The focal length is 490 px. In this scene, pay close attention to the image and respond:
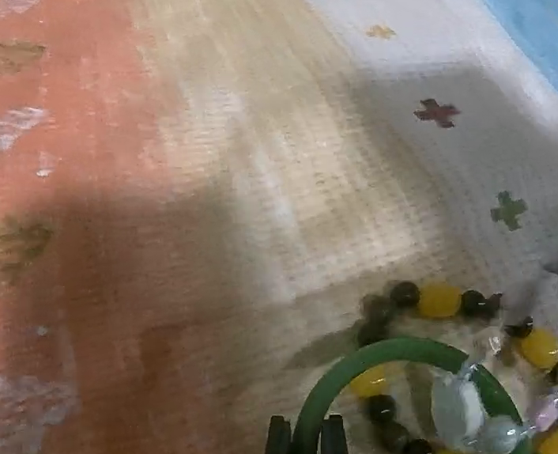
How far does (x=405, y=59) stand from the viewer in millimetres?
226

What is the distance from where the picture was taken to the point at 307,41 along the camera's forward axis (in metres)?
0.23

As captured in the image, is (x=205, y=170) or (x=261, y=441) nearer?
(x=261, y=441)

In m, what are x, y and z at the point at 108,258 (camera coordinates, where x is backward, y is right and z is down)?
(-0.168, -0.061, 0.010)

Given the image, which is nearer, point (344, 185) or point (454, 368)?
point (454, 368)

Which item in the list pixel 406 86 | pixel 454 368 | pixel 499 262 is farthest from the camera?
pixel 406 86

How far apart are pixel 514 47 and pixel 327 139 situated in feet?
0.45

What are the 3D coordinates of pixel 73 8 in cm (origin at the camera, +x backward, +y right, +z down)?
(-25.9, -12.4, -13.9)

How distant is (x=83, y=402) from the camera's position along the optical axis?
0.14 meters

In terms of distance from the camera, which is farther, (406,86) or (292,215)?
(406,86)

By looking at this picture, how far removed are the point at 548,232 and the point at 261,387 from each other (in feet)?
0.41

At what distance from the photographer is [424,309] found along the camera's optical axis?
0.15 m

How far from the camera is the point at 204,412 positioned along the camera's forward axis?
0.14 metres

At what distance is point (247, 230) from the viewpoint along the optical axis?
174 mm

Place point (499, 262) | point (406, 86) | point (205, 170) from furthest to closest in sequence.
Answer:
point (406, 86), point (205, 170), point (499, 262)

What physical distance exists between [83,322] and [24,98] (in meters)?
0.13

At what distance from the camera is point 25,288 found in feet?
0.52

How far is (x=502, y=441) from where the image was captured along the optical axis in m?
0.12

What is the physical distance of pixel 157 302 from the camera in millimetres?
159

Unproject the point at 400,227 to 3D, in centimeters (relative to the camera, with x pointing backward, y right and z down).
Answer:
(-17.3, 4.4, -0.1)

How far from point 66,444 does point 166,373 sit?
40mm

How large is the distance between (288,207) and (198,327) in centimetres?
5.5

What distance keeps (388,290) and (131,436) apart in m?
0.10
